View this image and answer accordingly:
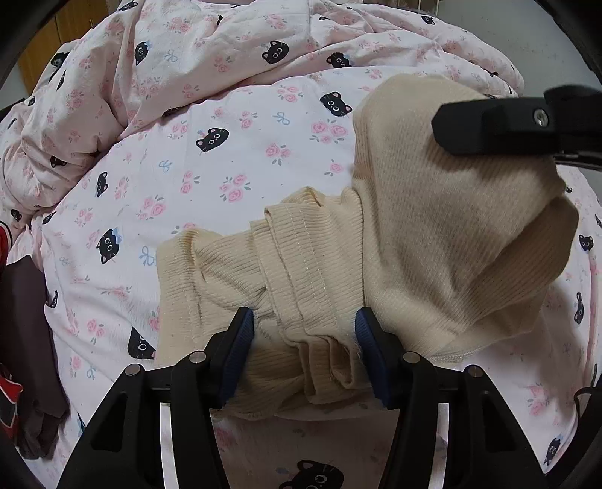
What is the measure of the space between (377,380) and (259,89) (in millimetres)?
267

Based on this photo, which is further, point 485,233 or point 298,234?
point 298,234

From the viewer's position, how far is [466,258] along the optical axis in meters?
0.06

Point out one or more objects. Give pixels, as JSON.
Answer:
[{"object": "beige knit garment", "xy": [395, 255]}]

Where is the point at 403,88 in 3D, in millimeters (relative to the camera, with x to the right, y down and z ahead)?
(50, -81, 84)

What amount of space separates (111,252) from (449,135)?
0.23 metres

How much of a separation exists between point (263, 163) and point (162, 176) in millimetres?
102

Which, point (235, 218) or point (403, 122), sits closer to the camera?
point (403, 122)

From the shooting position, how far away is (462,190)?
0.06 metres

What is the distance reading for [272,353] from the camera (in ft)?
0.34

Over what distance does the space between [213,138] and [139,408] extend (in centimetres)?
21.7

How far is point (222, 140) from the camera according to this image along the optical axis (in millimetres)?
188

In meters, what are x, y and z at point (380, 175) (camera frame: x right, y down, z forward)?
(0.034, -0.034, 0.091)

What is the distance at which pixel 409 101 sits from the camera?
7.7 cm

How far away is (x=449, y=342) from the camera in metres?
0.08

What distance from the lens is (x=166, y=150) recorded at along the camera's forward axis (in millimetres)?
192

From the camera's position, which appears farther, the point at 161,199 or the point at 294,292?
the point at 161,199

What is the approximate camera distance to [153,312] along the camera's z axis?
0.12 m
